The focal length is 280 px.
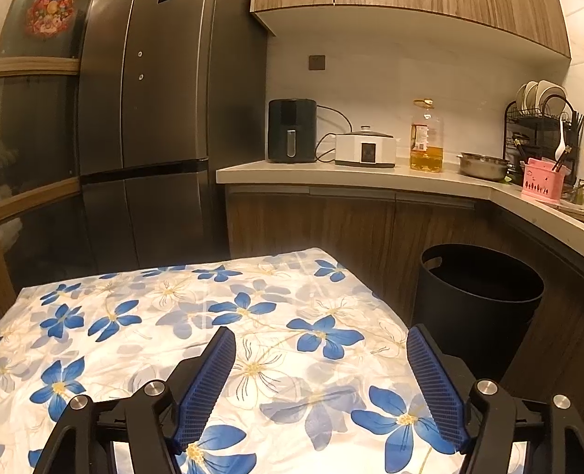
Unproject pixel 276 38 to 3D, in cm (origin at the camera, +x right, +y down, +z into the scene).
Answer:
(-11.5, -110.4, 130.8)

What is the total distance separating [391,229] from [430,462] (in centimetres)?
84.2

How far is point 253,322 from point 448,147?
4.565 feet

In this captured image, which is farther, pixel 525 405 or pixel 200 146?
pixel 200 146

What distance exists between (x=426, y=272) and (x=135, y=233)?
1068 mm

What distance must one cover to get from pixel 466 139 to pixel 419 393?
4.734 ft

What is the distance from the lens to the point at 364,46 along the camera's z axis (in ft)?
4.03

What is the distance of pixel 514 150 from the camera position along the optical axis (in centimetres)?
114.8

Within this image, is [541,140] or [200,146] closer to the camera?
[200,146]

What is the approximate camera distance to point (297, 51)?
131.3 cm

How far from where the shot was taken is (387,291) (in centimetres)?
102.3

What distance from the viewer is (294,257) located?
0.64 meters

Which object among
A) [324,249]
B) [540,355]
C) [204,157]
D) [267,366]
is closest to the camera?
[267,366]

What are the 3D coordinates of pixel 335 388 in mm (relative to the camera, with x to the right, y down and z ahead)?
(44, 160, 269)

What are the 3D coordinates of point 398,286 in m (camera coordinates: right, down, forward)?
(0.397, 0.184, 1.007)

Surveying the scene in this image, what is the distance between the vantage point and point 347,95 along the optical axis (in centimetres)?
133.3

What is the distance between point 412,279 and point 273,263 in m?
0.62

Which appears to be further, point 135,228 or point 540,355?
point 135,228

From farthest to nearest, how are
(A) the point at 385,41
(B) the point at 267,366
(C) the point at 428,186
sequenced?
(A) the point at 385,41 → (C) the point at 428,186 → (B) the point at 267,366

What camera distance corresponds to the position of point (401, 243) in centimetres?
95.5

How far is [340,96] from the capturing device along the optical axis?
4.407ft

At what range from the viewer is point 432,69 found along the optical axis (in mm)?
1178

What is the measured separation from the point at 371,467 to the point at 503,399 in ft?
0.66
